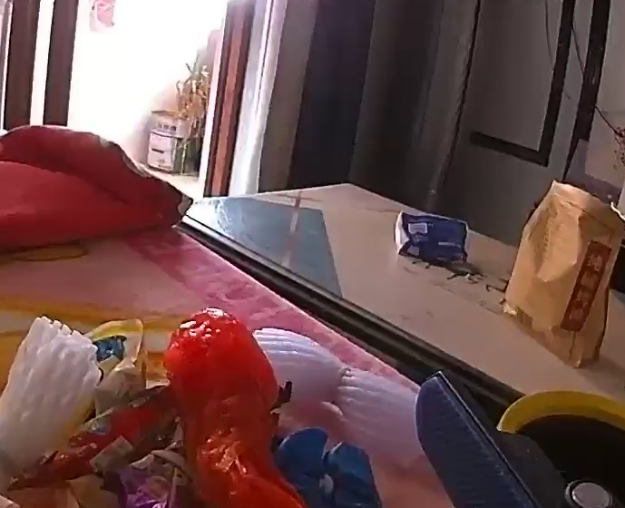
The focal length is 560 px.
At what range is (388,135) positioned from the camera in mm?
2406

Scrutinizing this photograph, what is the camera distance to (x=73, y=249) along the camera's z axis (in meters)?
0.531

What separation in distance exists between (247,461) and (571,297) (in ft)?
2.418

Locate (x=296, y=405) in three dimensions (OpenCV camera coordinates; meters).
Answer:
(-0.009, 0.104, 0.376)

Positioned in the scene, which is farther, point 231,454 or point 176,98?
point 176,98

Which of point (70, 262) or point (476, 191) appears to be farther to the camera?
point (476, 191)

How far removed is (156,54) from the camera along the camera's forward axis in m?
2.639

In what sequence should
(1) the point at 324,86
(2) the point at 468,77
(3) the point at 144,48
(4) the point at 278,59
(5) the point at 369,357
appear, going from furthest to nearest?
(3) the point at 144,48
(2) the point at 468,77
(1) the point at 324,86
(4) the point at 278,59
(5) the point at 369,357

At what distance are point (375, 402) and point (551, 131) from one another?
91.43 inches

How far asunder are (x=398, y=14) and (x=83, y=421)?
232.9cm

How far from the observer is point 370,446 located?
13.83 inches

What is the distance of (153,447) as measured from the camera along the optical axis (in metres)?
0.252

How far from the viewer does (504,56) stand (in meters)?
2.379

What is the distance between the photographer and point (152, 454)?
24.6cm

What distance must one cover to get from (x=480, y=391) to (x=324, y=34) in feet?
5.124

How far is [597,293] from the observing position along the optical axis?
79.1 cm

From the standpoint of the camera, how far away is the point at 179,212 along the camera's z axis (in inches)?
24.55

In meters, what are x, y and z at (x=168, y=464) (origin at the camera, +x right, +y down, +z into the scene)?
(-0.064, 0.100, 0.244)

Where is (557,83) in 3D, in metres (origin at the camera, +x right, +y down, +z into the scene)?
(1.132, -0.728, 2.254)

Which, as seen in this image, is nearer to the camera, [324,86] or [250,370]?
[250,370]

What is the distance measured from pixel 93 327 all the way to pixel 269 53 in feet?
5.503

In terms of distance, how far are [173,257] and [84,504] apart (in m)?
0.369

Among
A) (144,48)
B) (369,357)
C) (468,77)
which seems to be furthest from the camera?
(144,48)
